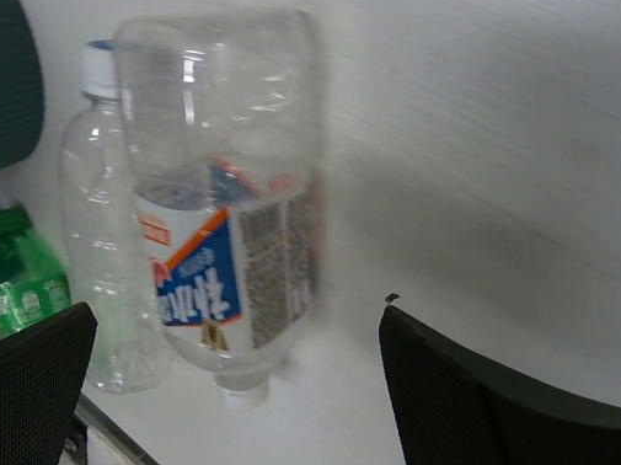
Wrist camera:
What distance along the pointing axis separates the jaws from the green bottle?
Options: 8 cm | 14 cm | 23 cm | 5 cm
14 cm

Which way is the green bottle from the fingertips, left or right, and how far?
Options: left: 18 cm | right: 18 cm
left: 18 cm

